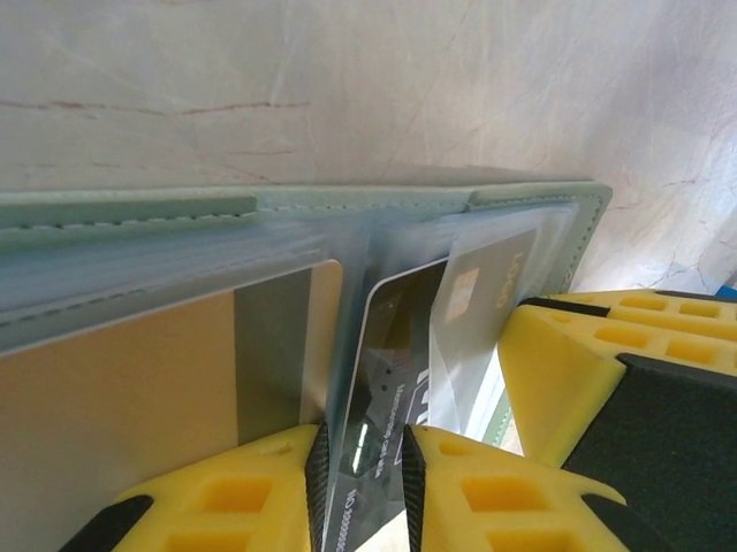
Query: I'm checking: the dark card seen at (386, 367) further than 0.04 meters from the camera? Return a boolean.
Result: true
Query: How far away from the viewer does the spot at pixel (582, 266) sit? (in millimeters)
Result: The camera is 145 millimeters from the spot at pixel (582, 266).
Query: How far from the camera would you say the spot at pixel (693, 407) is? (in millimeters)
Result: The spot at pixel (693, 407) sits about 75 millimeters away.
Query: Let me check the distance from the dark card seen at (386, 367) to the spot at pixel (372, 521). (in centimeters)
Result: 5.4 centimeters or so.
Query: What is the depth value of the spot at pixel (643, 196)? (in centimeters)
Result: 14.4 centimeters from the camera.
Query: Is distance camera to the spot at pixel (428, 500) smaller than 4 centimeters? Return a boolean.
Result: false
